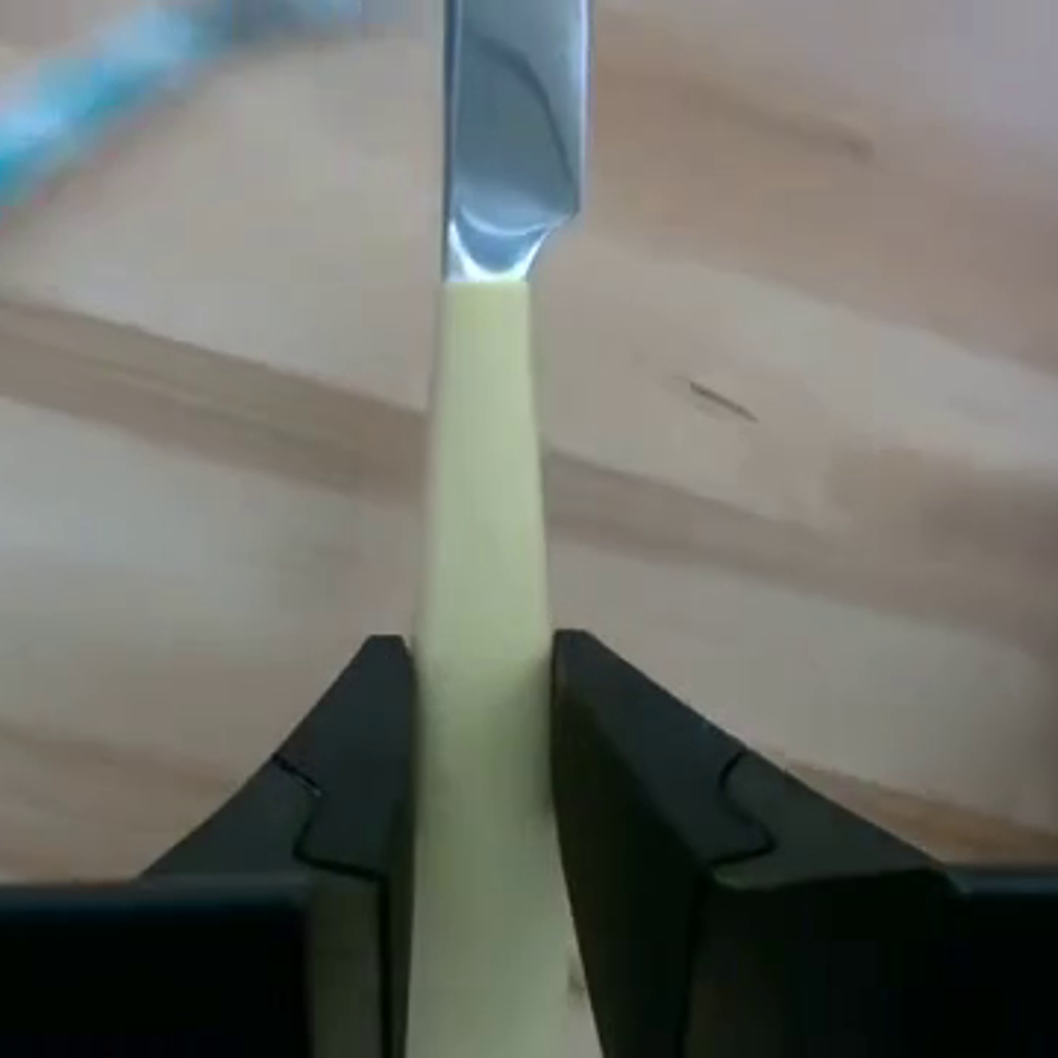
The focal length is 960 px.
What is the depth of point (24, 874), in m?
0.165
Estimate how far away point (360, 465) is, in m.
0.176
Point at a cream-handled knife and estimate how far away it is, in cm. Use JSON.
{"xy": [489, 886], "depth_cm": 9.8}
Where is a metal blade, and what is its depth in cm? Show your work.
Position in the image: (548, 54)
Endpoints: (448, 138), (583, 140)
Size in the image = √((583 − 448)² + (140 − 138)²) = 135 px
Real size ≈ 1.5 cm
Distance from the camera = focal length × real size / size in the image = 960 × 1.5 / 135 = 10.7 cm
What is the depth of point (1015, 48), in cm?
19.2
